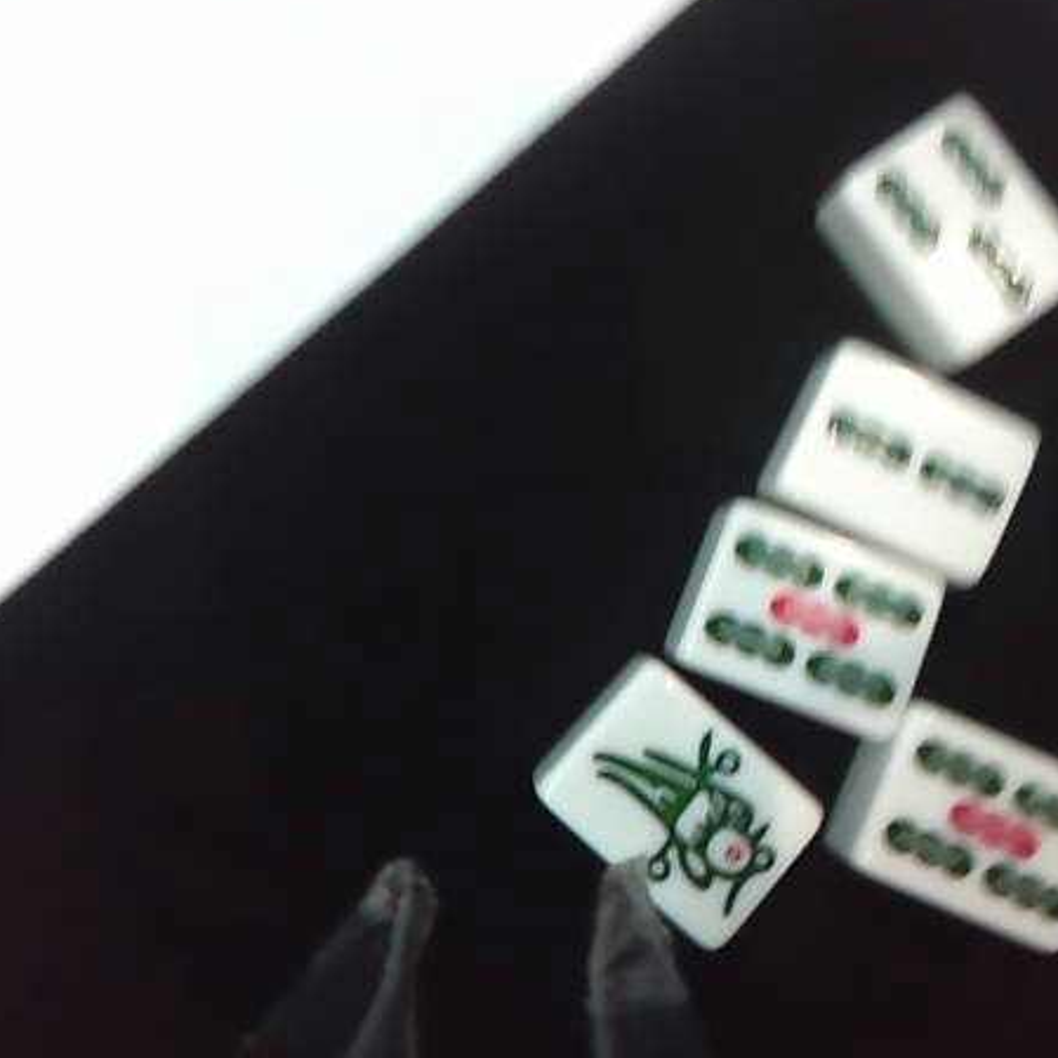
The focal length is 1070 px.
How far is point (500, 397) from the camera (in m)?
0.221
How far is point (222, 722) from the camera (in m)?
0.207
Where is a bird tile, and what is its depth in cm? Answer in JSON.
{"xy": [679, 802], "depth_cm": 19.3}
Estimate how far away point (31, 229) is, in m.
0.216
